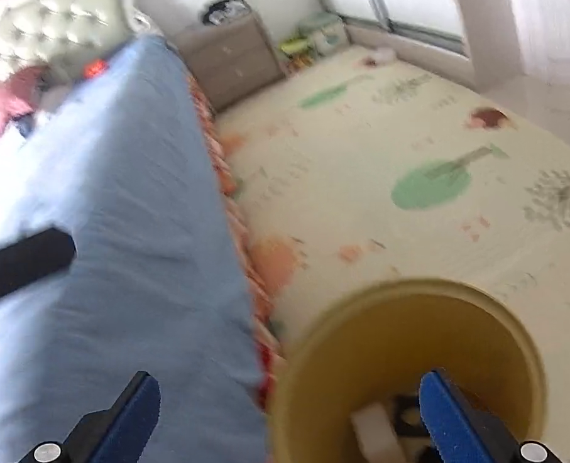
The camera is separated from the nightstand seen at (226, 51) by 168.8 cm.
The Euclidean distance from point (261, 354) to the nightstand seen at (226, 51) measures 159.0 cm.
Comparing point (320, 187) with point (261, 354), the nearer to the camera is point (261, 354).
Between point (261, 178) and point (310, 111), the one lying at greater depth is point (310, 111).
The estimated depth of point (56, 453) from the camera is 6.2 cm.
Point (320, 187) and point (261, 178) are 24.0 cm apart.
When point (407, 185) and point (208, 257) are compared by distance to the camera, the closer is point (208, 257).
